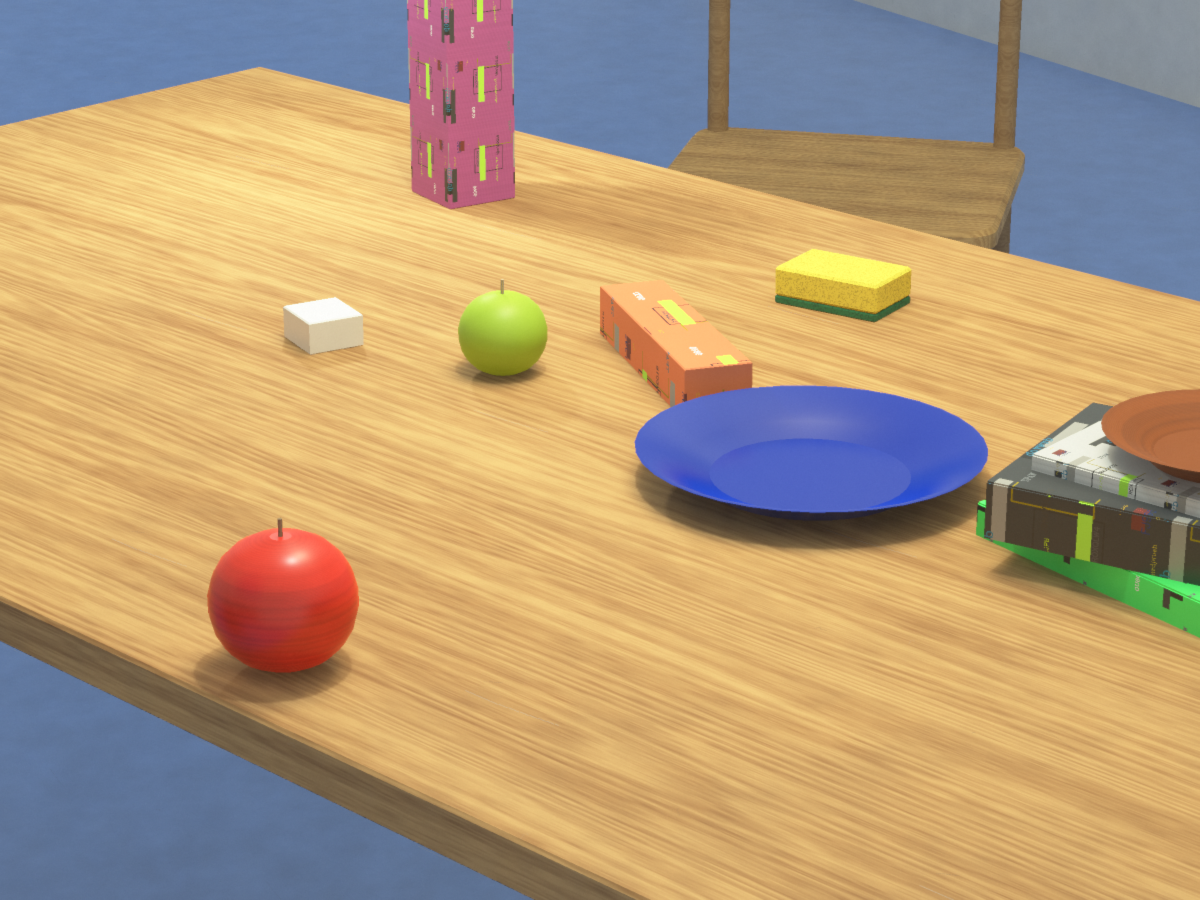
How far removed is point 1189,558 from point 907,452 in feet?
0.91

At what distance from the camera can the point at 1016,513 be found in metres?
1.68

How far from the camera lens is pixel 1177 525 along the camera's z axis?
1.63 meters

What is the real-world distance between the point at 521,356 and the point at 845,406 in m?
0.23

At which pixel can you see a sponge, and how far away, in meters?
(843,285), 2.133 meters

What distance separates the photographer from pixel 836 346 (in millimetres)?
2080

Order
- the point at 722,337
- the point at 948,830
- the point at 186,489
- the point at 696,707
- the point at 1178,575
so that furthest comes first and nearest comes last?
the point at 722,337
the point at 186,489
the point at 1178,575
the point at 696,707
the point at 948,830

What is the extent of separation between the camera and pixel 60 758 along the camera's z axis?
10.490ft

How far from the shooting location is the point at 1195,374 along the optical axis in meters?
2.02

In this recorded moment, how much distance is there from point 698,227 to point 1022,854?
1.04 meters

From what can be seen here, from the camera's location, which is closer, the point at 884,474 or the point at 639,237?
the point at 884,474

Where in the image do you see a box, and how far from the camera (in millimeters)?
(670, 342), 1975 millimeters

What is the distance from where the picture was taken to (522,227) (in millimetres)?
2353

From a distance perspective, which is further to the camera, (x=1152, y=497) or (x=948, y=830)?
(x=1152, y=497)

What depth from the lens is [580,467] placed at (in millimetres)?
1861

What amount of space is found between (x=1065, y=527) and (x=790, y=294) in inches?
21.00

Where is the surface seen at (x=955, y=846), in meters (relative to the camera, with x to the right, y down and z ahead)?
(0.170, 0.190, 1.399)

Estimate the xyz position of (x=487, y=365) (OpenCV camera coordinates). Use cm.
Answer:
(-7.7, -5.8, 200.2)

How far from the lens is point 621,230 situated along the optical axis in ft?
7.69
